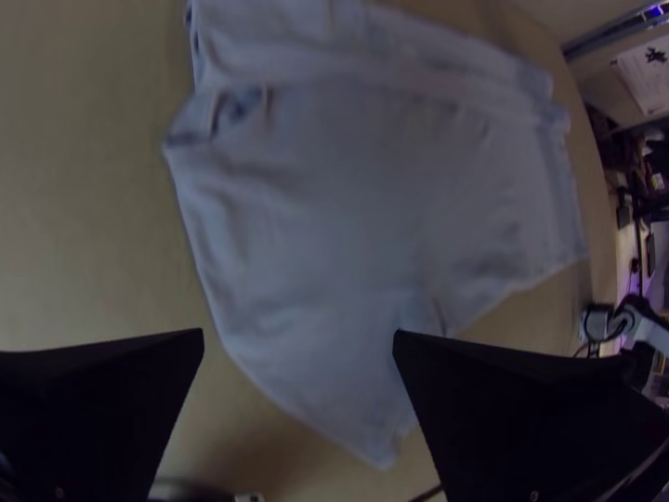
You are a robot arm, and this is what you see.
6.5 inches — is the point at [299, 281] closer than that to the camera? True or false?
False
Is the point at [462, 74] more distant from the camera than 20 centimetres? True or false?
True
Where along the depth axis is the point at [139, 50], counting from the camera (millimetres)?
About 204 millimetres
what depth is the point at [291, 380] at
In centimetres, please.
About 24.2 centimetres
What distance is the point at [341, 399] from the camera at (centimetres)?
About 25.8 centimetres
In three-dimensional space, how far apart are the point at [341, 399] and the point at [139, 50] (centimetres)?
About 35.9 centimetres
